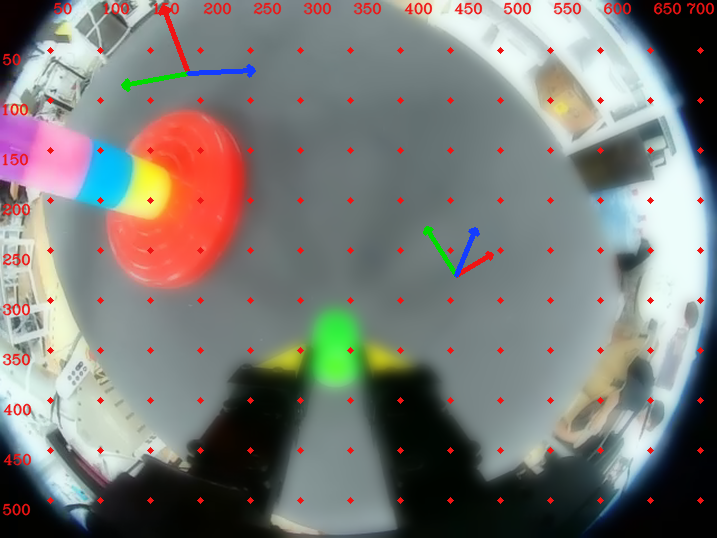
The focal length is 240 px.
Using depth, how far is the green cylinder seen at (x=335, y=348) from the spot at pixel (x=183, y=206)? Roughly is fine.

~16 cm

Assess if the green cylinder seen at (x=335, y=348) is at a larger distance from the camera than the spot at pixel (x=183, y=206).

no

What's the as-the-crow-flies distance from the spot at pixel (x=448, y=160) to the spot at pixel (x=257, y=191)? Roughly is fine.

~17 cm

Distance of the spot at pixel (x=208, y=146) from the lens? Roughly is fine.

~16 cm

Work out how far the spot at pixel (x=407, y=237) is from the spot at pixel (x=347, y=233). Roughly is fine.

~5 cm

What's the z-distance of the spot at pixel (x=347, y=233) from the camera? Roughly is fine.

~19 cm

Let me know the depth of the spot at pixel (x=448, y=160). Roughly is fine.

~19 cm

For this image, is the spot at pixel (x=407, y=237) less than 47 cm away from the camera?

yes

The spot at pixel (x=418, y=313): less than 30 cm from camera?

yes

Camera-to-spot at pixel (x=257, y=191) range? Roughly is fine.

~18 cm

